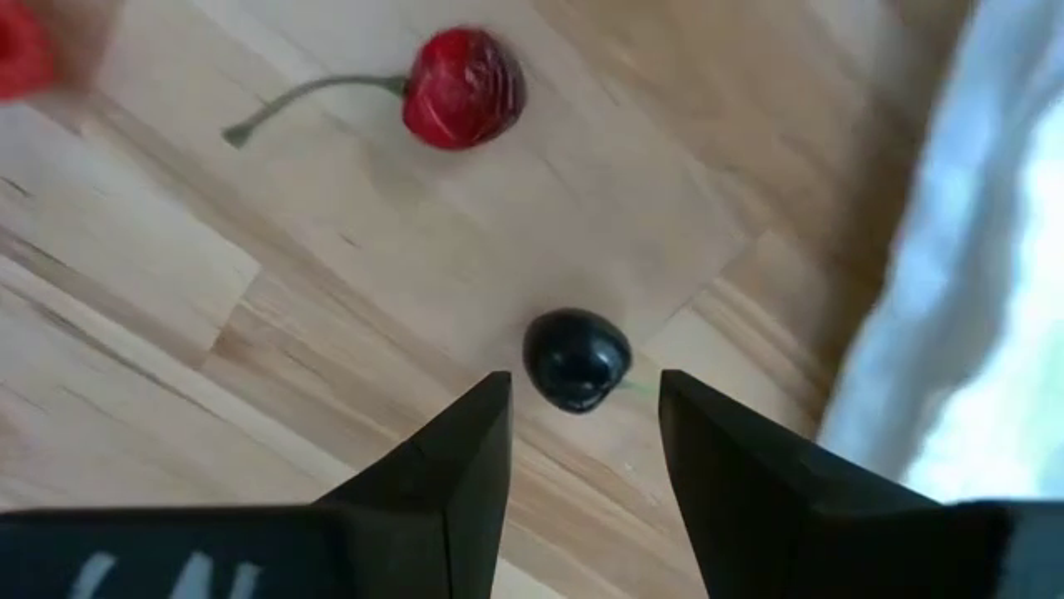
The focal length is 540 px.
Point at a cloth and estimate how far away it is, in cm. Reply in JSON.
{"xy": [943, 418], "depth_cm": 12.2}
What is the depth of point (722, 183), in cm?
12.1
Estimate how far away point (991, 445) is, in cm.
13.0
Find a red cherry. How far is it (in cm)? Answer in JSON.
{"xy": [459, 90], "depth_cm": 10.0}
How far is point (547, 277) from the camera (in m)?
0.134
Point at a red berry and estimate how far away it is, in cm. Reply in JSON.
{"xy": [27, 64], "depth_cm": 10.7}
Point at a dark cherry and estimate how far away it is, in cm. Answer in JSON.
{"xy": [577, 350], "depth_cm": 12.2}
